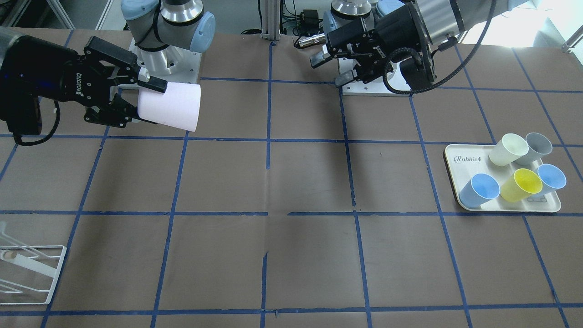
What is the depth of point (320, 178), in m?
0.908
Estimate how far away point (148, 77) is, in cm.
45.5
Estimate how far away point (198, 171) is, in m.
0.905
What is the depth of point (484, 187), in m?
0.870
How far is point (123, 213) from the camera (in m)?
0.832
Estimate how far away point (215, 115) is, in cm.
100.5
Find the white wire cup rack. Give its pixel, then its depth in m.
(28, 274), 0.744 m
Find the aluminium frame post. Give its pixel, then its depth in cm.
(271, 8), 109.0 cm
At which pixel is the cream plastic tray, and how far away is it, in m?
(464, 162), 0.959 m
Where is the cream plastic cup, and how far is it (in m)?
(511, 146), 0.938 m
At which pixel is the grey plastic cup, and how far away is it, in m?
(538, 146), 0.937 m
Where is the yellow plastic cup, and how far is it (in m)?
(525, 182), 0.880 m
